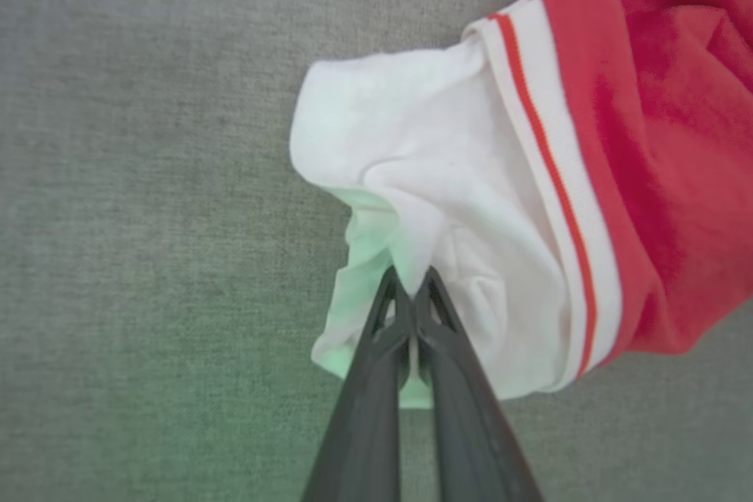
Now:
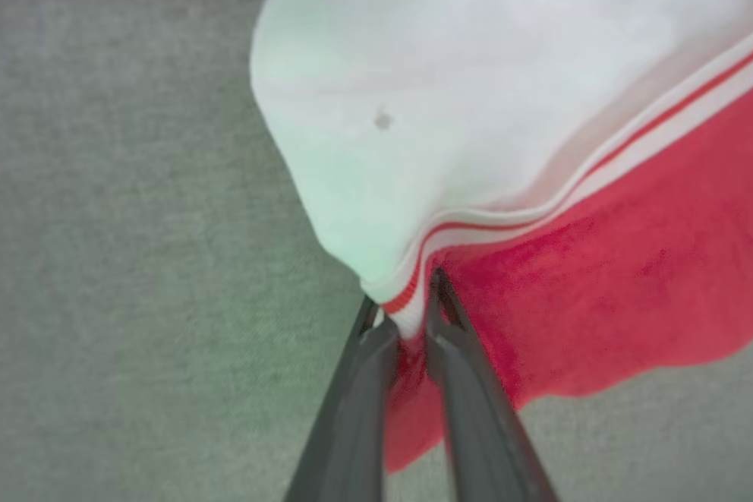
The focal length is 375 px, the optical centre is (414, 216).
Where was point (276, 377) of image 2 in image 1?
[226, 120]
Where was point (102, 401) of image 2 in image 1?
[18, 118]
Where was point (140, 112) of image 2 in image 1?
out of view
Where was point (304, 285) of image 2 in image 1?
[276, 37]
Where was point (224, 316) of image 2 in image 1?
[192, 49]
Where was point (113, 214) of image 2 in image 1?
out of view
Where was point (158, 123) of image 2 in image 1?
out of view
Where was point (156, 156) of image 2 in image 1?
out of view
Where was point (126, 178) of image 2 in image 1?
out of view
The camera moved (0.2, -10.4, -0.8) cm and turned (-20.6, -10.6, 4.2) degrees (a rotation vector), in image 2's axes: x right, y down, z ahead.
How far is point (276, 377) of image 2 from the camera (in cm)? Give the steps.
Match in image 1: (226, 120)
Lens distortion: small
With the camera's turn undone = (226, 120) rotated by (20.6, 10.6, -4.2) degrees = (272, -17)
Shift in y = -17 − 377 = -394 px
Pixels from centre = -17 − 216 = -233 px
Depth = (focal length × move down − pixels from centre × move ahead) / shift = (375 × (-10.4) − (-233) × (-0.8)) / (-394) = (-3900 − 186.4) / (-394) = -4086.4 / (-394) = 10.4 cm
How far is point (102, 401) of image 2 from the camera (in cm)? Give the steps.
Match in image 1: (18, 118)
Lens distortion: too large to triangulate
Estimated depth ≈ 10.1 cm
